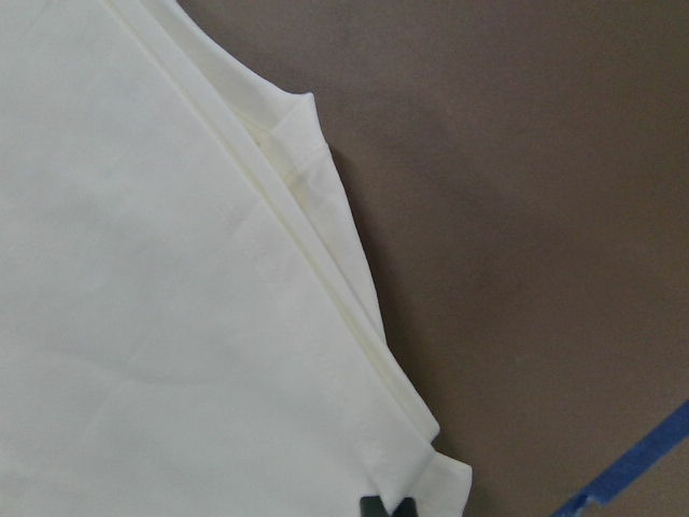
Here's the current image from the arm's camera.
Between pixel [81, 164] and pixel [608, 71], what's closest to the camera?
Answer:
Pixel [608, 71] is the nearer one.
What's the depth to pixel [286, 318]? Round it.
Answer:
It's 0.20 m away.
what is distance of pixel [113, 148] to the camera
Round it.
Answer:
It's about 0.24 m away.
